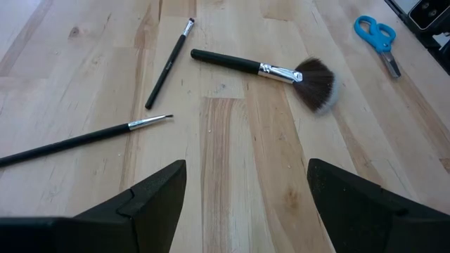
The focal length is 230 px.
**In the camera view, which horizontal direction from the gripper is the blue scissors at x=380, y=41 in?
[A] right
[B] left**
A

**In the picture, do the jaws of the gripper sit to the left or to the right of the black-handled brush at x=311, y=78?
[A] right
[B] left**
B

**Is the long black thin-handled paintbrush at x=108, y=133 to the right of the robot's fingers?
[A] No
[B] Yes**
A

